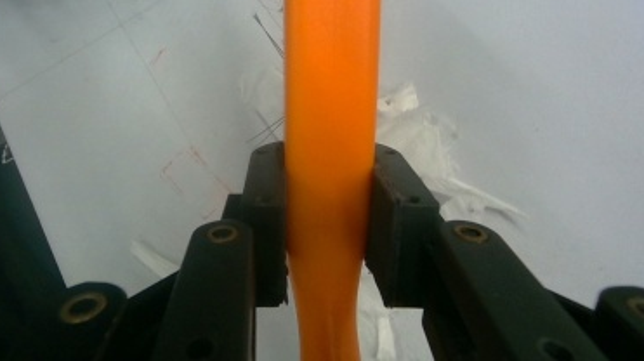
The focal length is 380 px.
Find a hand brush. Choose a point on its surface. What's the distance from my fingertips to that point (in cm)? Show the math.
Where the fingertips would meet: at (319, 174), depth ≈ 11.2 cm
Hand brush: at (332, 75), depth ≈ 8.5 cm
Forward = object depth - fingertip depth = 8.5 - 11.2 = -2.7 cm
Right of the fingertips ≈ 0.1 cm
Down from the fingertips ≈ -2.4 cm
Total distance = sqrt(forward^2 + right^2 + down^2) = sqrt((-2.7)^2 + 0.1^2 + (-2.4)^2) = 3.6 cm
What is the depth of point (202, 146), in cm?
23.9
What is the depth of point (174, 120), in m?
0.246
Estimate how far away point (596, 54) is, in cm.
22.8
